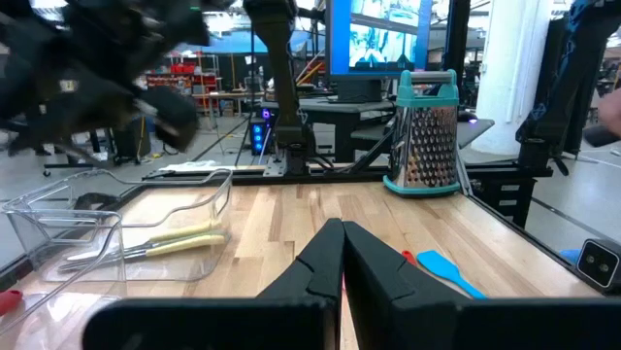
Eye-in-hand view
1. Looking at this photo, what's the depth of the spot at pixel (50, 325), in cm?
Roughly 28.2 centimetres from the viewpoint.
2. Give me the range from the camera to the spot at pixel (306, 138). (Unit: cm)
The camera is 69.3 centimetres from the spot at pixel (306, 138).
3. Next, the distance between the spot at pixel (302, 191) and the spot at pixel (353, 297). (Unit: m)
I'd say 0.507 metres.
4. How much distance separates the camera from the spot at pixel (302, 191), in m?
It's 0.594 metres away.
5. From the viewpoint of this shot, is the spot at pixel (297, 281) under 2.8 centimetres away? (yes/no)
No.
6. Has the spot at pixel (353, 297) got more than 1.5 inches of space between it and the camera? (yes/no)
Yes.
